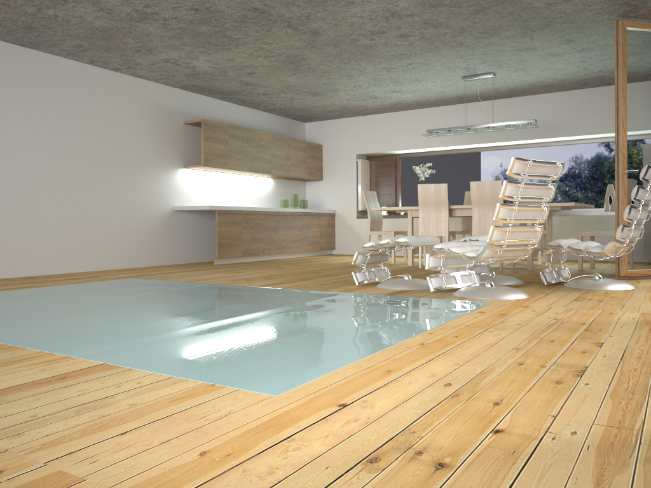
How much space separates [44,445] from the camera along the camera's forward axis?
136cm

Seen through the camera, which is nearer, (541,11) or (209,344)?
(209,344)

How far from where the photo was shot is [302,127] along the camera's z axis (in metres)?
10.5

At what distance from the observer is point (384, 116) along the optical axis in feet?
31.8

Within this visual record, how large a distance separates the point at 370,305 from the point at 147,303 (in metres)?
1.52

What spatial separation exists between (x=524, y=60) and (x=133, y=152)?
4.93 m

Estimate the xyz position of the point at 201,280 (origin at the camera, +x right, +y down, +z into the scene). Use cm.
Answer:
(-120, 52, 546)

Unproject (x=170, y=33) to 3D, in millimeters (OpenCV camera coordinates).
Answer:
(-1540, -1928, 5606)

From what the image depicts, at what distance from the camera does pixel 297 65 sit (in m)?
6.75

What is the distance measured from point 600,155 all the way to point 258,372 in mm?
7777

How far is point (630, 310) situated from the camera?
11.2 feet

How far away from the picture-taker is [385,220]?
382 inches

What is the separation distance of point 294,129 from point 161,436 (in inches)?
359

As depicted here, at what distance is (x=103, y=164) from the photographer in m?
6.84

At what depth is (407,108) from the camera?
30.7ft

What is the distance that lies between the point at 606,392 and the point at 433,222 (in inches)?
201

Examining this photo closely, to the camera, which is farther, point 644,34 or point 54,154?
point 54,154

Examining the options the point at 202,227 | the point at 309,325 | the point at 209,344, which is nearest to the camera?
the point at 209,344

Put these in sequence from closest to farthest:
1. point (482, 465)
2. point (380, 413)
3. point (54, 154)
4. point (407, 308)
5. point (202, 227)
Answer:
point (482, 465) → point (380, 413) → point (407, 308) → point (54, 154) → point (202, 227)

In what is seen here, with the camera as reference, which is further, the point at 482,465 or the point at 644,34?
the point at 644,34

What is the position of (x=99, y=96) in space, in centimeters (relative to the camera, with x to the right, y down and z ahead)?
(-272, -158, 679)

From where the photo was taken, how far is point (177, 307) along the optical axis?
3.67m

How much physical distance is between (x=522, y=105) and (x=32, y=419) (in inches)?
324
